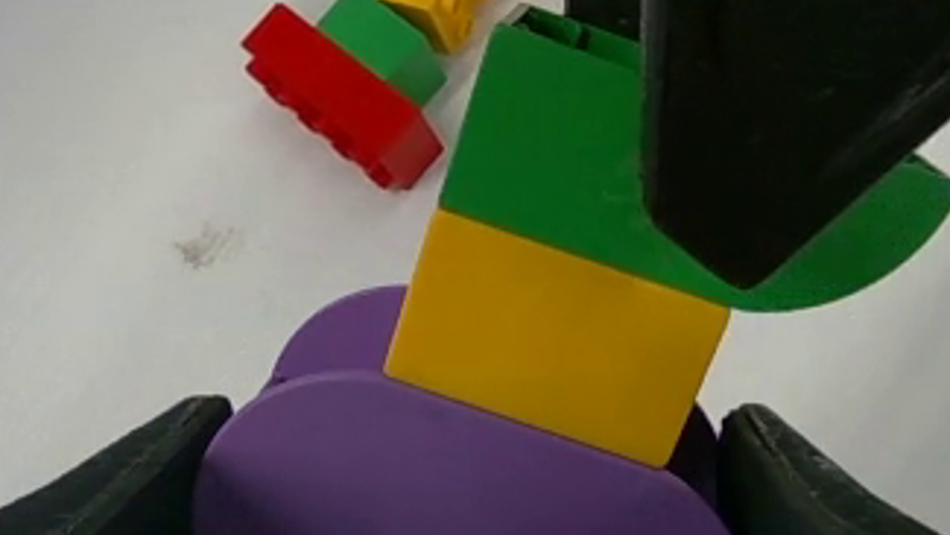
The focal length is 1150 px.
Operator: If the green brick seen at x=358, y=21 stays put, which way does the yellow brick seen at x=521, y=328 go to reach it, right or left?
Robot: left
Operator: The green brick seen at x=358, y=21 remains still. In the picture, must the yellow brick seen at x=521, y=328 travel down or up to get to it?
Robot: up
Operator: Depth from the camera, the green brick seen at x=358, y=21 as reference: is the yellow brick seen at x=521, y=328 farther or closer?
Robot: closer
